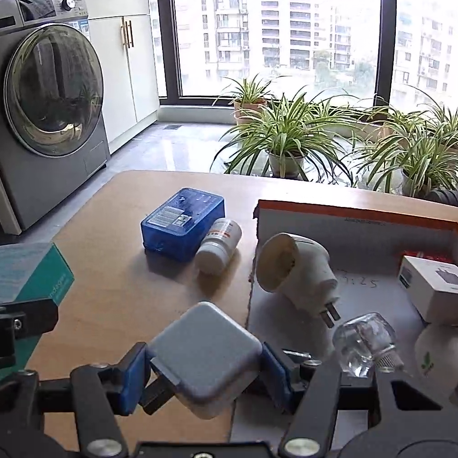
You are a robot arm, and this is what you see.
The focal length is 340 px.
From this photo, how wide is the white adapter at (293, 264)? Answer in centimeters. 7.1 centimeters.
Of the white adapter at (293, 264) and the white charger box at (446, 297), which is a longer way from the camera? The white adapter.
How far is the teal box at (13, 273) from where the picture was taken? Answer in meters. 0.167 meters.
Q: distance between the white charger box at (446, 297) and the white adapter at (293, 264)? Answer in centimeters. 12.2 centimeters.
